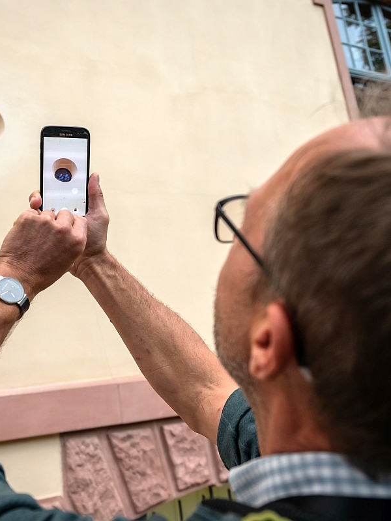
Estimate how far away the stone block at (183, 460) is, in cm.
283.8
